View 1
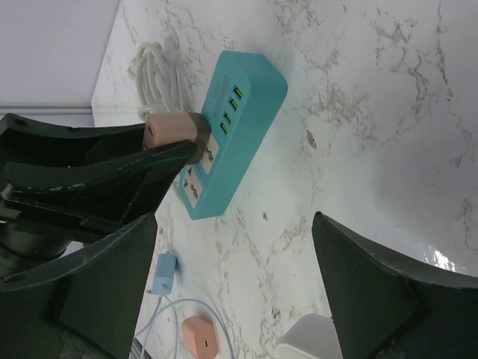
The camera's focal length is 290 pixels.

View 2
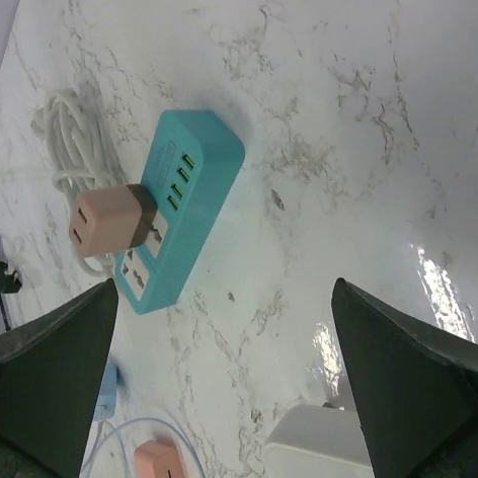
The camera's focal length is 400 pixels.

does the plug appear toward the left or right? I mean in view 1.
left
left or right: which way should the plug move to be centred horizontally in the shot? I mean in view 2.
right
